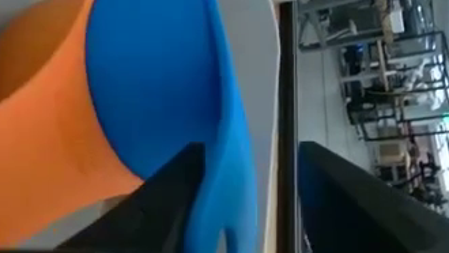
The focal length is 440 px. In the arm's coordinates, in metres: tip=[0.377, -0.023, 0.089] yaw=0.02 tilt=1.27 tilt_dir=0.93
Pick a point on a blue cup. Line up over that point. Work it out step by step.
Blue cup: pixel (158, 70)
Where the gripper would land: (100, 181)
Gap right in the picture ≈ -0.012 m (measured parallel to the ground, though from here the point appears right of the landing spot)
Gap up in the picture ≈ 0.024 m
Picture right, in the arm's axes = (cos(yaw), sin(yaw)) = (cos(0.02), sin(0.02)) = (1.000, 0.020)
Picture up, in the arm's axes = (-sin(yaw), cos(yaw)) = (-0.020, 1.000)
Move = gap right × picture right + gap up × picture up = -0.012 × (1.000, 0.020) + 0.024 × (-0.020, 1.000) = (-0.012, 0.024) m
Target = tip + move = (0.377, -0.023) + (-0.012, 0.024) = (0.365, 0.001) m
Distance to move = √((-0.012)² + 0.024²) = 0.027 m
Lined up before moving (within 0.02 m)? 0.027 ≥ 0.02, so no
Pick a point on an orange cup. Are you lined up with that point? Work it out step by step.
Orange cup: pixel (42, 136)
Where the gripper would land: (100, 181)
Gap right in the picture ≈ -0.023 m
Gap up in the picture ≈ 0.006 m
Picture right, in the arm's axes = (cos(yaw), sin(yaw)) = (cos(0.02), sin(0.02)) = (1.000, 0.020)
Picture up, in the arm's axes = (-sin(yaw), cos(yaw)) = (-0.020, 1.000)
Move = gap right × picture right + gap up × picture up = -0.023 × (1.000, 0.020) + 0.006 × (-0.020, 1.000) = (-0.023, 0.006) m
Target = tip + move = (0.377, -0.023) + (-0.023, 0.006) = (0.354, -0.017) m
Distance to move = √((-0.023)² + 0.006²) = 0.024 m
Lined up (within 0.02 m)? 0.024 ≥ 0.02, so no
